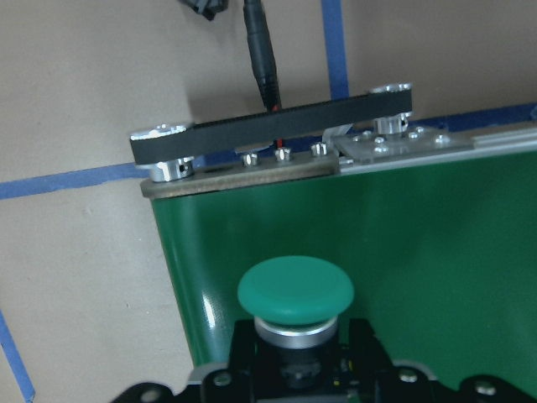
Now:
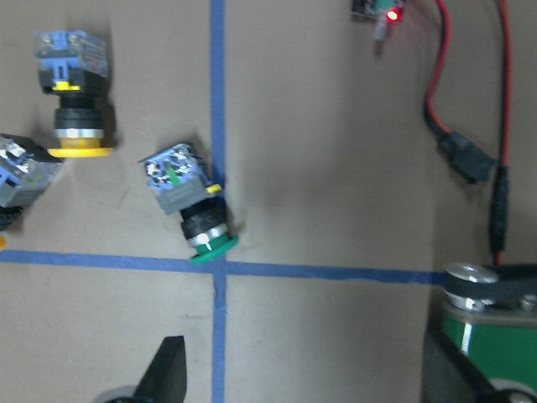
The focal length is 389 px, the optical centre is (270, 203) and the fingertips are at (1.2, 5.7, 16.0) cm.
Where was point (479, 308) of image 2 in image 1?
[179, 175]
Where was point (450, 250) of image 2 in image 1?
[215, 115]
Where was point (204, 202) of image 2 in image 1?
out of view
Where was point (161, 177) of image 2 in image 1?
out of view
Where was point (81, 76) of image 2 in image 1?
out of view
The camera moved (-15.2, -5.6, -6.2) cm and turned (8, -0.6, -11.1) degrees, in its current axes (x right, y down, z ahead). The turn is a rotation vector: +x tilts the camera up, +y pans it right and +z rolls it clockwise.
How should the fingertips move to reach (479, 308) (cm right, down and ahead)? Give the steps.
Match in image 1: (179, 175)
Lens distortion: small
With the camera's turn undone = (179, 175) rotated by (-8, 0.6, 11.1) degrees = (185, 213)
Shift in x = 185 − 479 = -294 px
Pixels from centre = 185 − 270 = -85 px
Depth = (focal length × move right − pixels from centre × move ahead) / shift = (389 × (-15.2) − (-85) × (-6.2)) / (-294) = (-5912.8 − 527) / (-294) = -6439.8 / (-294) = 21.9 cm
Right of the camera = (x − centre x) × depth / focal length = (479 − 270) × 21.9 / 389 = 11.8 cm
Down from the camera = (y − centre y) × depth / focal length = (308 − 203) × 21.9 / 389 = 5.9 cm
Offset = (right, down, depth) − fingertips = (11.8, 5.9, 21.9) − (1.2, 5.7, 16.0) = (10.6, 0.2, 5.9) cm
Is that point where the fingertips would close? no
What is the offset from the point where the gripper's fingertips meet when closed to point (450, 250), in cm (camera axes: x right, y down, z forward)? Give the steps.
Match in image 1: (215, 115)
Lens distortion: small
With the camera's turn undone = (215, 115) rotated by (-8, 0.6, 11.1) degrees = (233, 162)
Shift in x = 233 − 450 = -217 px
Pixels from centre = 233 − 270 = -37 px
Depth = (focal length × move right − pixels from centre × move ahead) / shift = (389 × (-15.2) − (-37) × (-6.2)) / (-217) = (-5912.8 − 229.4) / (-217) = -6142.2 / (-217) = 28.3 cm
Right of the camera = (x − centre x) × depth / focal length = (450 − 270) × 28.3 / 389 = 13.1 cm
Down from the camera = (y − centre y) × depth / focal length = (250 − 203) × 28.3 / 389 = 3.4 cm
Offset = (right, down, depth) − fingertips = (13.1, 3.4, 28.3) − (1.2, 5.7, 16.0) = (11.9, -2.3, 12.3) cm
Is that point where the fingertips would close? no
